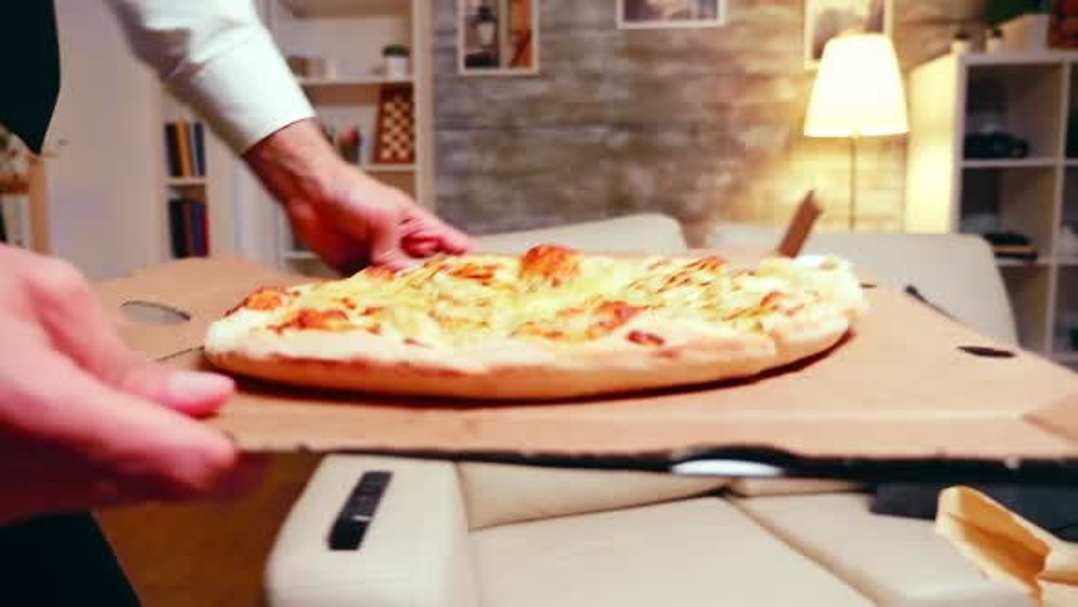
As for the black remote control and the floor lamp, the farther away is the floor lamp.
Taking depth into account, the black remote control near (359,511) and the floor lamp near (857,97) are 2.32 metres apart.
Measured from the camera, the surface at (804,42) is 4.70 metres away.
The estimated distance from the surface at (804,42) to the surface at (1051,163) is 0.90 metres.
